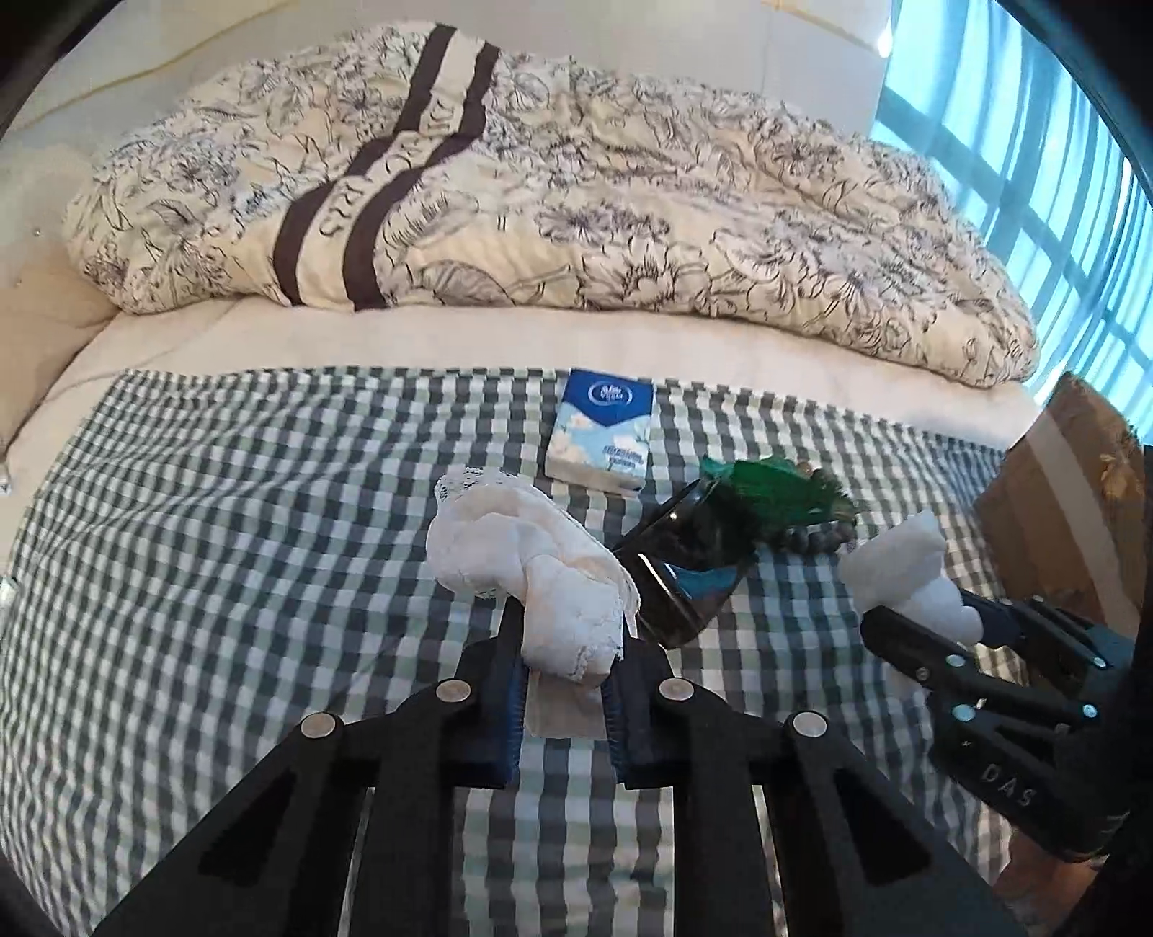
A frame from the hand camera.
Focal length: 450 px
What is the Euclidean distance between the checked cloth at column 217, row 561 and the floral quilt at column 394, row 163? Best guess: 49.6 cm.
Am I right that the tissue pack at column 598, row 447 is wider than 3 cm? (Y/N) Y.
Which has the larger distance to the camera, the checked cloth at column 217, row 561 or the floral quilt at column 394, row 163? The more distant is the floral quilt.
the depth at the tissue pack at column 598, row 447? Looks like 22.8 cm.
